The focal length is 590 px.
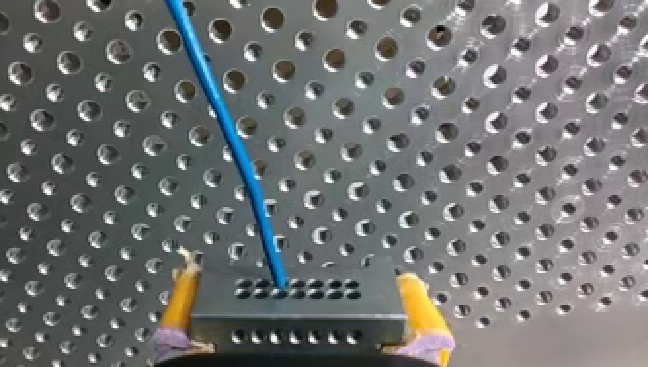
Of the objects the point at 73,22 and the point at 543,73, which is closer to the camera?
the point at 73,22

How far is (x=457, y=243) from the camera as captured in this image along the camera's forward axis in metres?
0.280

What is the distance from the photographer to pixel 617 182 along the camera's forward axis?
265mm

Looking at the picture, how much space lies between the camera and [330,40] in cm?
22.6

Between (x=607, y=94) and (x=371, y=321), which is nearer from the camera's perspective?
(x=371, y=321)

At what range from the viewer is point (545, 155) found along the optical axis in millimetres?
260

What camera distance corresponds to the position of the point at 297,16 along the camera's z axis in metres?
0.220

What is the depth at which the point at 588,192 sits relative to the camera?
0.880 feet

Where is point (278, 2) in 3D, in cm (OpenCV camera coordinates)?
(-1.7, -6.6, 21.7)

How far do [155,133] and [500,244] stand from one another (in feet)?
0.539

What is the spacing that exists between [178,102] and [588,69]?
0.162m

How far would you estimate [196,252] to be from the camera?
271mm

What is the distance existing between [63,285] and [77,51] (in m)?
0.117

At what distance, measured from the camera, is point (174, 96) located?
0.762 ft

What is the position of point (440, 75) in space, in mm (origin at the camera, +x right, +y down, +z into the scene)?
(45, -42, 235)

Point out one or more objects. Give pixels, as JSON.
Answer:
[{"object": "blue cable", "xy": [217, 108]}, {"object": "connector", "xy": [295, 315]}]

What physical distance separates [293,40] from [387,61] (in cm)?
3.7

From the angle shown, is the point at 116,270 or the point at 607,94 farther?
the point at 116,270
